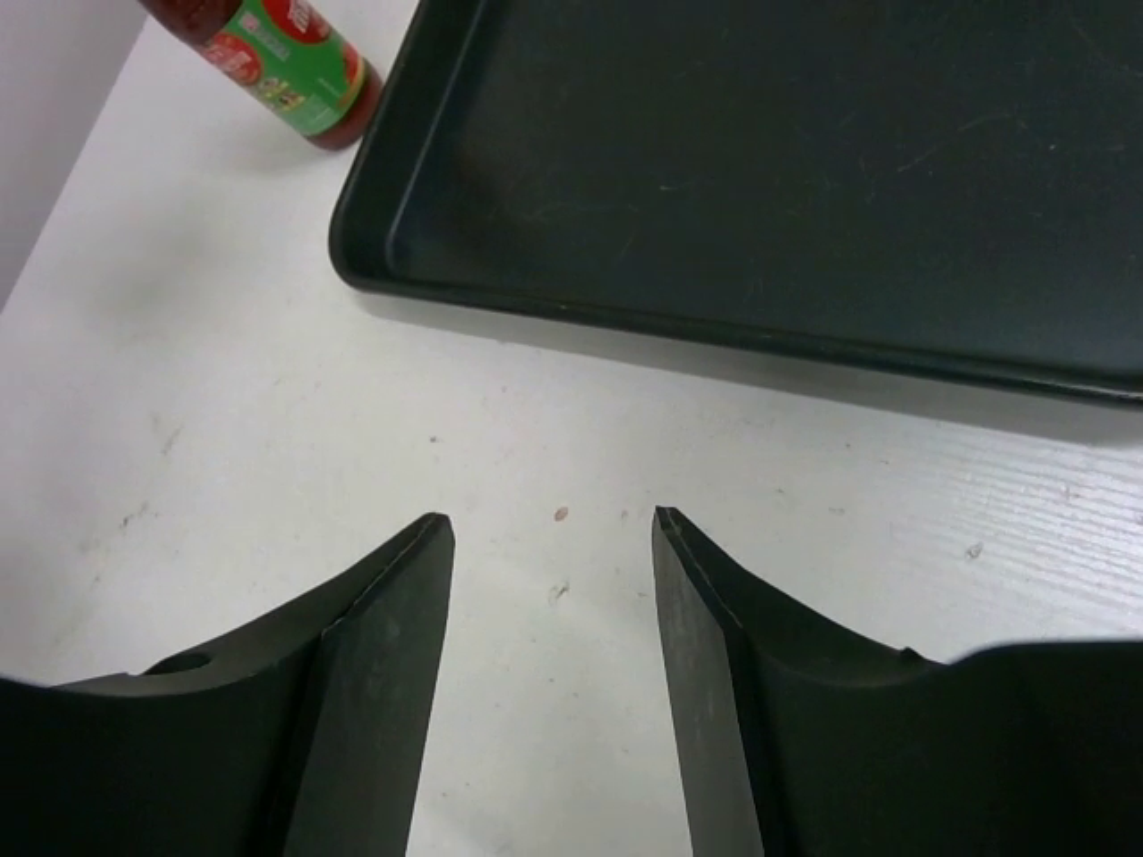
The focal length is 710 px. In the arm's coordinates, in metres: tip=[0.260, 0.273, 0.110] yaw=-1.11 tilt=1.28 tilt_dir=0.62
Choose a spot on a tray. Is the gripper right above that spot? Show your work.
Tray: pixel (804, 161)
Spot straight below the gripper: (694, 585)
Offset right in the picture ~ 0.054 m
Offset up in the picture ~ 0.142 m
Picture right, in the arm's axes = (cos(yaw), sin(yaw)) = (cos(-1.11), sin(-1.11)) = (0.445, -0.896)
Picture up, in the arm's axes = (-sin(yaw), cos(yaw)) = (0.896, 0.445)
Move = offset right * picture right + offset up * picture up = 0.054 * (0.445, -0.896) + 0.142 * (0.896, 0.445) = (0.151, 0.015) m
Target = tip + move = (0.260, 0.273) + (0.151, 0.015) = (0.411, 0.288) m
Distance to move = sqrt(0.151**2 + 0.015**2) = 0.152 m
Lined up (within 0.02 m)? 0.152 >= 0.02, so no
